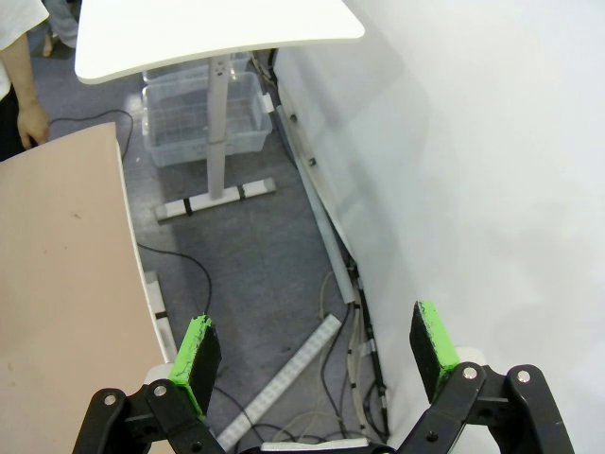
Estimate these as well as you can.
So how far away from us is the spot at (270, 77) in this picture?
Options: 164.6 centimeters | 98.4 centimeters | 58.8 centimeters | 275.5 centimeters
164.6 centimeters
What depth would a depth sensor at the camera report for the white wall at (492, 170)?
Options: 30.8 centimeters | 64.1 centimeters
64.1 centimeters
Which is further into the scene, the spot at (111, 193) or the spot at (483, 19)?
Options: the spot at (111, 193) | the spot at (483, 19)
the spot at (483, 19)
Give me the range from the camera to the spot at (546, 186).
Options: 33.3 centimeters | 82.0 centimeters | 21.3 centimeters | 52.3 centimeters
52.3 centimeters
